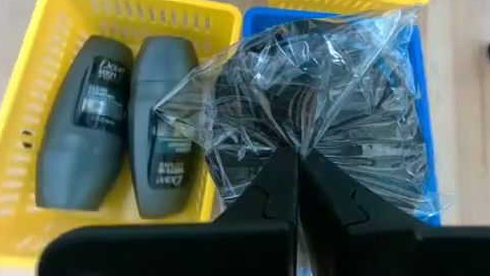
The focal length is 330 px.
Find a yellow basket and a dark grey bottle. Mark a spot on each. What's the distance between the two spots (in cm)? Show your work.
Yellow basket: pixel (86, 7), depth ~ 20.3 cm
Dark grey bottle: pixel (82, 151), depth ~ 17.7 cm
Offset across the image ~ 8.6 cm
Depth offset = 20.3 - 17.7 = 2.6 cm
Distance = sqrt(offset across the image**2 + depth offset**2) = sqrt(8.6**2 + 2.6**2) = 9.0 cm
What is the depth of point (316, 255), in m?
0.081
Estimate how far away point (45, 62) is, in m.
0.186
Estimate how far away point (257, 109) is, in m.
0.110
